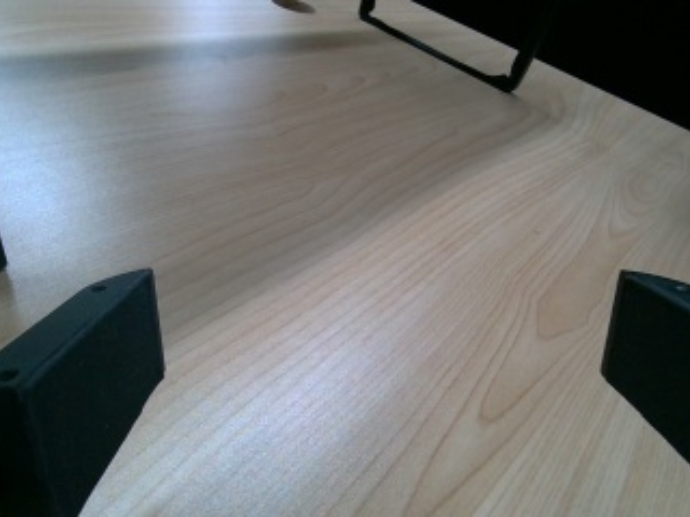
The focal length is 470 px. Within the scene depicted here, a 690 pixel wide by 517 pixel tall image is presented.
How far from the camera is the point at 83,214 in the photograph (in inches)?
8.49

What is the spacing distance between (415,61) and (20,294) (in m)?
0.47

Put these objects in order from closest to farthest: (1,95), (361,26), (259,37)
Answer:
(1,95) < (259,37) < (361,26)

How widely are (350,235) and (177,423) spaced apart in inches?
5.27

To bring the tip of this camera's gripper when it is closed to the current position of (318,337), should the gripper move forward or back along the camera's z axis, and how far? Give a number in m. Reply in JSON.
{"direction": "forward", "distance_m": 0.083}

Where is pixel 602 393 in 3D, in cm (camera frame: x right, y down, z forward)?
(11.6, 6.1, 21.2)

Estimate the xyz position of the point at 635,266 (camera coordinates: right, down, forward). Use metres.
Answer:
(0.189, 0.005, 0.306)

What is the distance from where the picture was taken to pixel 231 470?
5.80 inches

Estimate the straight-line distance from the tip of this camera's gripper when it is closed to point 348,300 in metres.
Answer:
0.10

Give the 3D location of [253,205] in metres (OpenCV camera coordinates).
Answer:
(-0.050, -0.028, 0.252)

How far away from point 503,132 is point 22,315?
39.5 centimetres

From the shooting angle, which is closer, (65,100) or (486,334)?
(486,334)

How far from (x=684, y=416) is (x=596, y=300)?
0.21 metres

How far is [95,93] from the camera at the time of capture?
29.9cm

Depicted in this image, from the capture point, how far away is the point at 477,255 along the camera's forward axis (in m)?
0.27

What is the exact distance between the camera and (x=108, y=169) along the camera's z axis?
0.24 m

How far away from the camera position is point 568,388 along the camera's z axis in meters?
0.21

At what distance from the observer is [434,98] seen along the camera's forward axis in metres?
0.45

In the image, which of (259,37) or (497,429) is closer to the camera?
(497,429)

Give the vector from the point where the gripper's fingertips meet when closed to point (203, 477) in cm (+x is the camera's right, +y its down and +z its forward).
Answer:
(-5.2, 6.0, 3.0)

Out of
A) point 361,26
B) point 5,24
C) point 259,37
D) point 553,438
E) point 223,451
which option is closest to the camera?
point 223,451

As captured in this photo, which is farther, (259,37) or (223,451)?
(259,37)

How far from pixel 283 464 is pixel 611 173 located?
0.40 m

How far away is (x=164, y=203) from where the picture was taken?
0.23m

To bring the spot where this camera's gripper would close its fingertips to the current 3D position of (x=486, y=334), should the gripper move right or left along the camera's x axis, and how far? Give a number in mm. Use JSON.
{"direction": "right", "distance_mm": 59}

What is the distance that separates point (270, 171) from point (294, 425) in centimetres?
16.5

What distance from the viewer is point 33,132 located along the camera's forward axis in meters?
0.25
